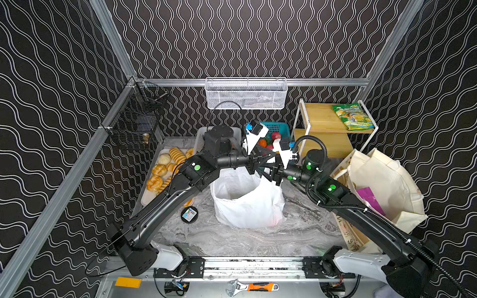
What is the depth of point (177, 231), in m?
0.858
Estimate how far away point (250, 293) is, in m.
0.709
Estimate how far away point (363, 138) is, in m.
0.830
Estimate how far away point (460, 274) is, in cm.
54.8
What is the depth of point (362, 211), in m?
0.472
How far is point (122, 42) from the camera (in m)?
0.818
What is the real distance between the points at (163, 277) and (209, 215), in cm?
30.0
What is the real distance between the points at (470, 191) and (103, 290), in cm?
126.4
